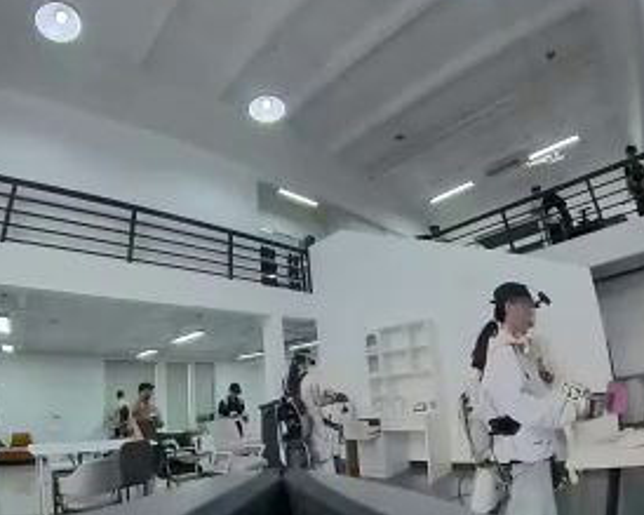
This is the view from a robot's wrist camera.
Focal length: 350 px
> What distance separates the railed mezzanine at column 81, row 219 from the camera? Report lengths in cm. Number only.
380.1
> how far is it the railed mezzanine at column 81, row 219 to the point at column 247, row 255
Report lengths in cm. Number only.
263.0
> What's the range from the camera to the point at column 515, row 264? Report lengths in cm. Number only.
380.5
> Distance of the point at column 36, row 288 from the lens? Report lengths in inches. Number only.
118.2
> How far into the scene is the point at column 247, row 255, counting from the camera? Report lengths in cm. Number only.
571.6
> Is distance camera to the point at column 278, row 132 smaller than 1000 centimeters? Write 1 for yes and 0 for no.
1
